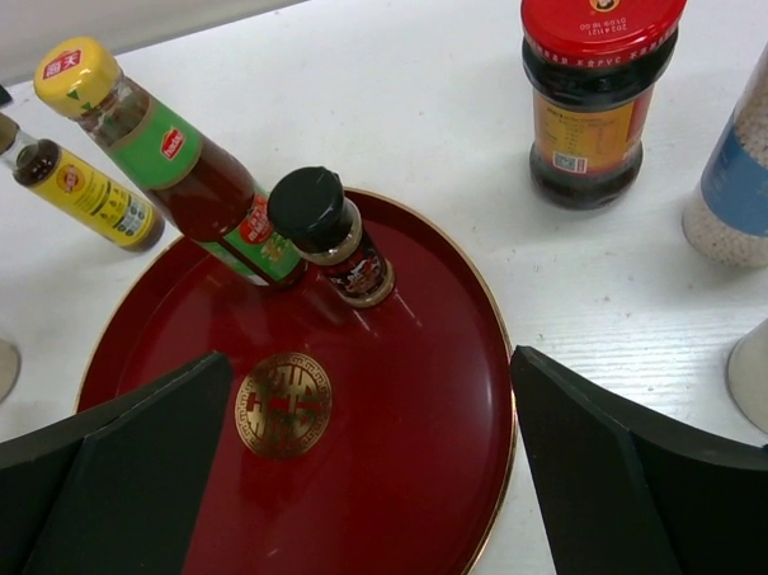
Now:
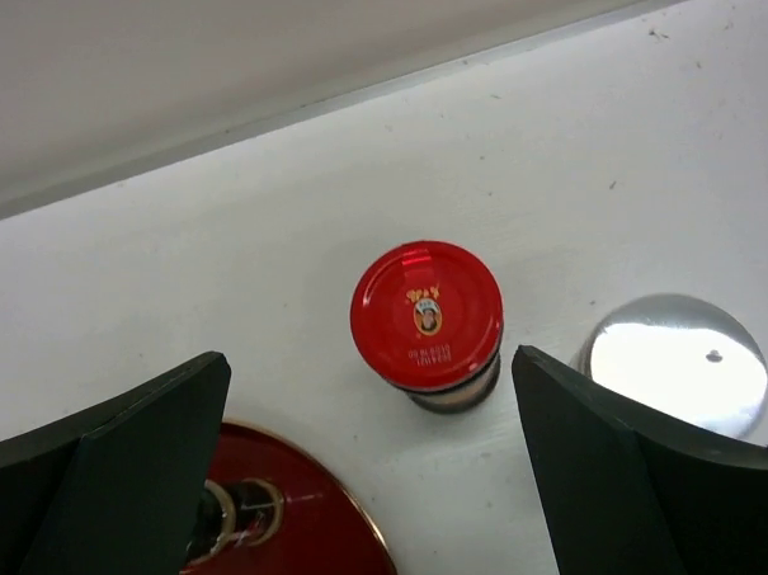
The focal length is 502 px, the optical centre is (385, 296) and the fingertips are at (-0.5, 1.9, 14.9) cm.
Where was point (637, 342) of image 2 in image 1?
out of view
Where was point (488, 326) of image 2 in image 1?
[670, 3]
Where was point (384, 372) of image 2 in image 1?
[548, 42]
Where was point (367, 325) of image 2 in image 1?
[538, 6]
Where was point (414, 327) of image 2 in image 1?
[589, 5]
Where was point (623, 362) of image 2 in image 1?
out of view
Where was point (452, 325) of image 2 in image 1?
[631, 1]
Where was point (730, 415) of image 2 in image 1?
out of view
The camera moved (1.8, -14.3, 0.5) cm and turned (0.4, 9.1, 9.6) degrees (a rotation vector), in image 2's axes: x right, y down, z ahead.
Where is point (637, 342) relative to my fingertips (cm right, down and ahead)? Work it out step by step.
Same point in image 1: out of view, so can't triangulate
Depth: about 17.8 cm
Right of the camera = (x - centre x) * depth / focal length = (637 - 385) * 17.8 / 502 = 8.9 cm
Down from the camera = (y - centre y) * depth / focal length = (342 - 296) * 17.8 / 502 = 1.6 cm
Offset = (right, down, depth) - fingertips = (8.9, 1.6, 17.8) - (-0.5, 1.9, 14.9) = (9.4, -0.3, 2.9) cm
If I closed now, would that point be between the fingertips? no
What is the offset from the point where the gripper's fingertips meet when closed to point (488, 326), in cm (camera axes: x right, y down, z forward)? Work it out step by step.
Same point in image 1: (670, 3)
Lens distortion: small
With the camera's turn undone = (670, 3) rotated by (-0.4, -9.1, -9.6) degrees = (525, -8)
Shift in y = -8 - 326 = -334 px
Pixels from centre = -8 - 296 = -304 px
Depth = (focal length * move down - pixels from centre * move ahead) / shift = (502 * (-14.3) - (-304) * 0.5) / (-334) = (-7178.6 - (-152)) / (-334) = -7026.6 / (-334) = 21.0 cm
Right of the camera = (x - centre x) * depth / focal length = (488 - 385) * 21.0 / 502 = 4.3 cm
Down from the camera = (y - centre y) * depth / focal length = (326 - 296) * 21.0 / 502 = 1.3 cm
Offset = (right, down, depth) - fingertips = (4.3, 1.3, 21.0) - (-0.5, 1.9, 14.9) = (4.8, -0.6, 6.1) cm
If I closed now, would that point be between the fingertips? no
